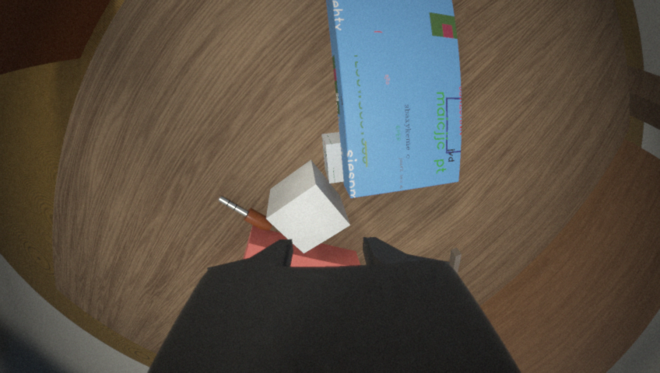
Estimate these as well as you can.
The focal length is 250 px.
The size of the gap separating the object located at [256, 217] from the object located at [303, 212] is 0.020 meters.
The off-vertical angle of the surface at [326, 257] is 1°.
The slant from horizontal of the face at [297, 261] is 0°.
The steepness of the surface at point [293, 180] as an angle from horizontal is 90°.
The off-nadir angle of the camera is 29°.
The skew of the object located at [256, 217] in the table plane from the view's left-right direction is 39°.
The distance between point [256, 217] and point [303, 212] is 0.060 meters.
